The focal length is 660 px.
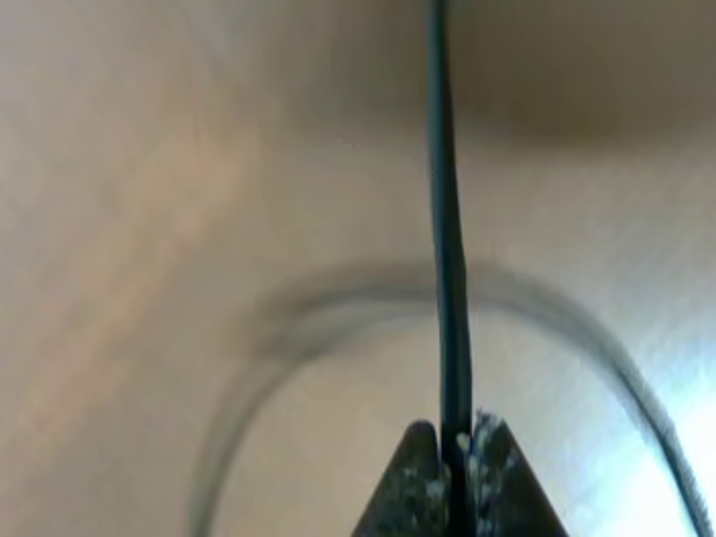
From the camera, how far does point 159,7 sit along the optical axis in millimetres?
243

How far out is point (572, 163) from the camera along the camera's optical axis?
7.40 inches

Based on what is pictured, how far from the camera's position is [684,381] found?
0.600 ft

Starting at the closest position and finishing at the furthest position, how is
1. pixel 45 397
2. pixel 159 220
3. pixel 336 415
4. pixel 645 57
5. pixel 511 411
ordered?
pixel 645 57 < pixel 511 411 < pixel 336 415 < pixel 159 220 < pixel 45 397

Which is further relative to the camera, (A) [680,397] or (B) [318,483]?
(B) [318,483]

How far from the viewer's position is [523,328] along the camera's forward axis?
20.2 cm

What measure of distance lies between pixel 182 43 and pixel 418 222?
4.26 inches

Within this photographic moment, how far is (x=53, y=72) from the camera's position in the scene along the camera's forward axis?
0.27 metres

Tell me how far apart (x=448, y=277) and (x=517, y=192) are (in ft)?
0.12

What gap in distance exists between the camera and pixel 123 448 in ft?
0.92

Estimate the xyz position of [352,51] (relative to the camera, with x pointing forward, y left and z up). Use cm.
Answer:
(21.3, 0.1, 7.0)

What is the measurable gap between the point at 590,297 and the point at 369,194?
78 mm

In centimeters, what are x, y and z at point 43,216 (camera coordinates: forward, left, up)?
(28.1, 12.4, 2.1)

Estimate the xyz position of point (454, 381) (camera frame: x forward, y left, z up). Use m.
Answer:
(0.215, -0.032, -0.037)

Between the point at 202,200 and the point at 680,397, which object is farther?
the point at 202,200

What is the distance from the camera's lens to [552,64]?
18.6 cm

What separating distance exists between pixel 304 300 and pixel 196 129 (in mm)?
73

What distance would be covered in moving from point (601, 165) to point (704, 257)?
0.04 meters

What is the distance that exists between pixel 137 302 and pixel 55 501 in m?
0.10

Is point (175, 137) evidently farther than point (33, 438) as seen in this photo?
No

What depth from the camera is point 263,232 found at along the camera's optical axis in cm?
23.8

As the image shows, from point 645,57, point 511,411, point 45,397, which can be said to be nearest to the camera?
point 645,57

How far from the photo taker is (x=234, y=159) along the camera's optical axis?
0.782ft
